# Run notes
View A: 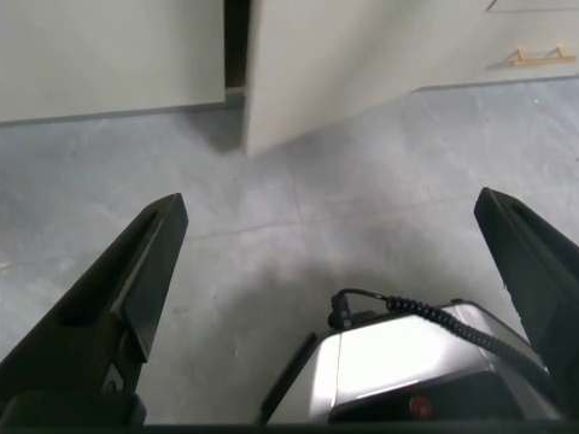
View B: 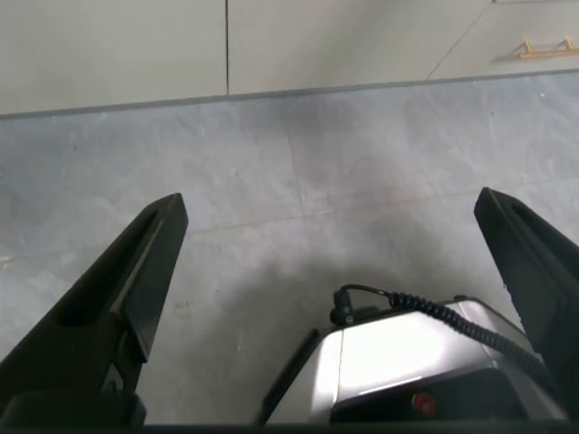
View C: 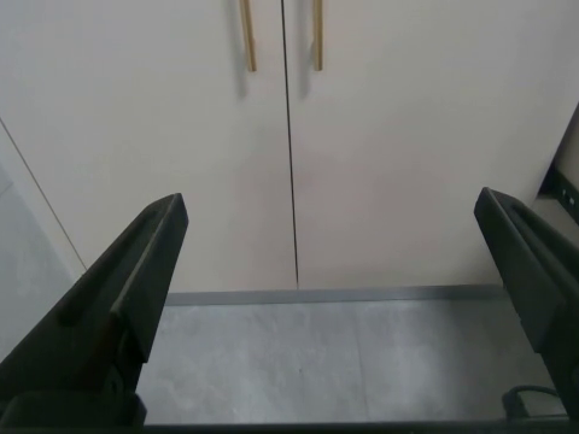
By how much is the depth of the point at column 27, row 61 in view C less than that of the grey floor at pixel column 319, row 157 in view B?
323 mm

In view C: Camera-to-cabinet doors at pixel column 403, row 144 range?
around 561 mm

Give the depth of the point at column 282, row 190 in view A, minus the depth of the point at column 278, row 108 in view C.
271 mm

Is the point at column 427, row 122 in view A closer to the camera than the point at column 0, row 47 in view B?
no

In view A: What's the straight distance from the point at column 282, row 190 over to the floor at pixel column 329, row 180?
around 103 mm

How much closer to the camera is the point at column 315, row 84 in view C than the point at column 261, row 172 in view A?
294 mm

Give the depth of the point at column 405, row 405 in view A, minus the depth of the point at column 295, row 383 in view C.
-228 mm

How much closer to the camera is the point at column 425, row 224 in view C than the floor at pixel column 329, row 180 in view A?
159 mm

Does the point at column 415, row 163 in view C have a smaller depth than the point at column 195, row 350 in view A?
yes

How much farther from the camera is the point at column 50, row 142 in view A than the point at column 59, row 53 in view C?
256 mm

